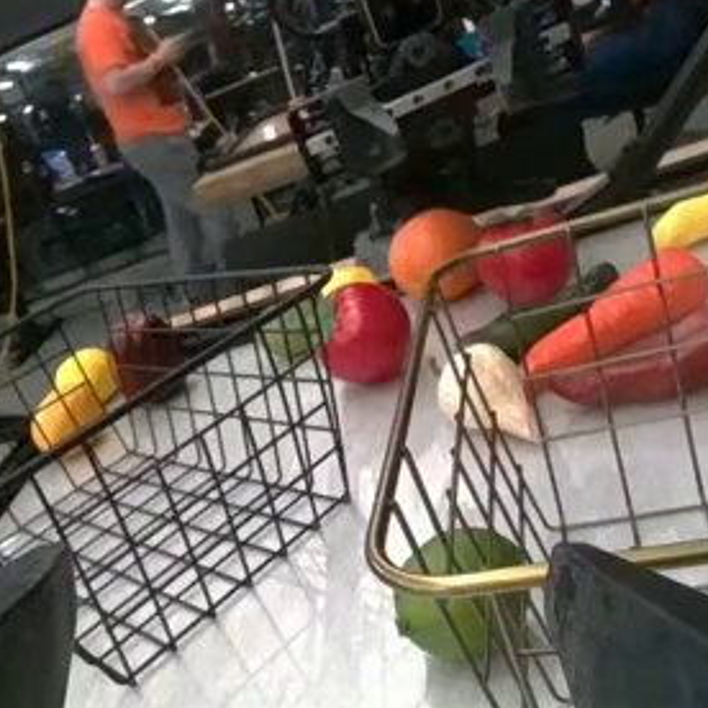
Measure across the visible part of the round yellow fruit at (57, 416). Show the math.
Physical size ≈ 6.3 cm
Edges: (32, 433), (94, 393)
Size in the image = √((94 − 32)² + (433 − 393)²) = 74 px
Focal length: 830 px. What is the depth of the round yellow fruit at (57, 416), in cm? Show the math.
Depth = focal length × physical size ÷ size in the image = 830 × 6.3 ÷ 74 = 70.7 cm
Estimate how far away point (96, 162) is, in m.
4.627
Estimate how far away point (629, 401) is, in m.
0.426
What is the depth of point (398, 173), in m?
0.682
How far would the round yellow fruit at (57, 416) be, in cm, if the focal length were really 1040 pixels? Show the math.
Depth = focal length × physical size ÷ size in the image = 1040 × 6.3 ÷ 74 = 88.5 cm
